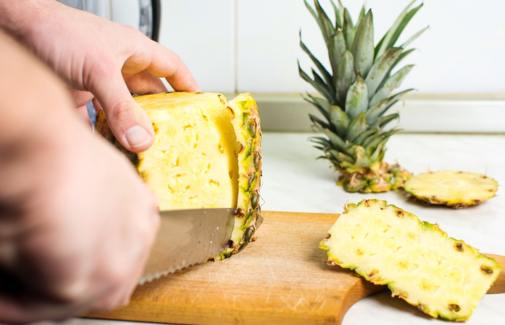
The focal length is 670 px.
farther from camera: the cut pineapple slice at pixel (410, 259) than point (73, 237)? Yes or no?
yes
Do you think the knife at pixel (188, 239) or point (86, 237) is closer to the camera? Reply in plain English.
Point (86, 237) sits closer.
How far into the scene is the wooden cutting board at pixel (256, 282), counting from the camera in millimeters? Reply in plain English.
Roughly 467 mm.
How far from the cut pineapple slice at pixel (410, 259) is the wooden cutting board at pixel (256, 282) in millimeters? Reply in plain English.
Straight line: 108 mm.
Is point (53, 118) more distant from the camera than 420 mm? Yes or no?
no
